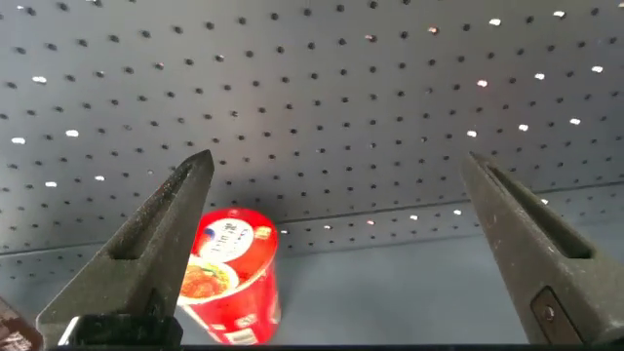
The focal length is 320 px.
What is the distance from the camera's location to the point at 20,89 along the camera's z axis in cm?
25.9

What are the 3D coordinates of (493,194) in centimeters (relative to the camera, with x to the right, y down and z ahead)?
(5.8, 0.5, 10.2)

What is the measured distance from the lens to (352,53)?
261 mm

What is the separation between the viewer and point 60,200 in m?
0.32

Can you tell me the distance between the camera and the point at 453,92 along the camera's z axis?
0.933 feet

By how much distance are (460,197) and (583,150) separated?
0.13 meters

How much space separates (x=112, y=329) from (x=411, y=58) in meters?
0.27

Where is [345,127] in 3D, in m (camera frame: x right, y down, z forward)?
(0.032, -0.049, 0.300)

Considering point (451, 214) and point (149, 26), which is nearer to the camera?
point (149, 26)

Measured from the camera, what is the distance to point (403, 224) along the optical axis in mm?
372

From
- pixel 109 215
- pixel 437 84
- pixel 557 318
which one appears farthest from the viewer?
pixel 109 215

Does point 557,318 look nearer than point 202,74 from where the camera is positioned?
Yes

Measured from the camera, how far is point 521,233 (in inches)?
3.47

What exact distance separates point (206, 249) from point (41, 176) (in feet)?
0.62

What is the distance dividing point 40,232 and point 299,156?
0.982ft

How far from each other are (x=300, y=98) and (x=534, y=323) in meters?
0.24

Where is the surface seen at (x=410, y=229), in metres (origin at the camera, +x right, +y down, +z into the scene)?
(0.117, 0.060, 0.378)

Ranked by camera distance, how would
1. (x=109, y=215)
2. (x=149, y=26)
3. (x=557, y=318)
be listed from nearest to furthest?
(x=557, y=318), (x=149, y=26), (x=109, y=215)

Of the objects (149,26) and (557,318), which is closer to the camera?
(557,318)

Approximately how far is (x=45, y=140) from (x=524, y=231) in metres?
0.36

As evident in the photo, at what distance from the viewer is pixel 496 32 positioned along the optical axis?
10.07 inches

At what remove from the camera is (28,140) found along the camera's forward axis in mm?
284

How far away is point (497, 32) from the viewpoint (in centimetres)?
25.6
